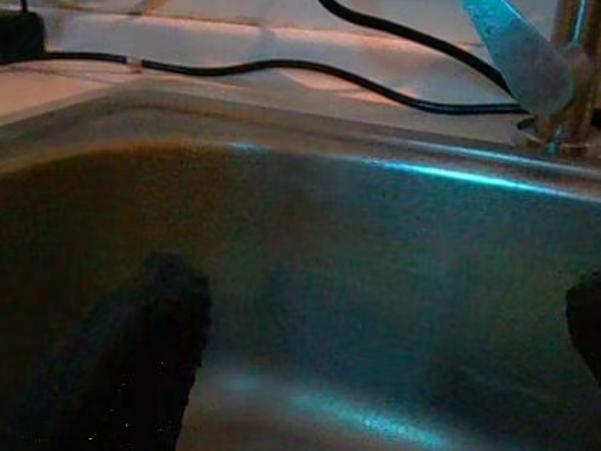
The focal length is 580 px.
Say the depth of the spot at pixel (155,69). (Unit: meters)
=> 0.428 meters
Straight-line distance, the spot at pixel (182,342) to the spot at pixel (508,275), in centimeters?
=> 20.7 centimeters
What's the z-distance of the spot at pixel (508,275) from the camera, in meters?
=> 0.265 meters
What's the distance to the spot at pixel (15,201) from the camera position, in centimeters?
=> 28.5 centimeters
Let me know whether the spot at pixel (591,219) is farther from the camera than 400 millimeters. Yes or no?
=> No
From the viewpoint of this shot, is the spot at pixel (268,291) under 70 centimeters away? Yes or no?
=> Yes
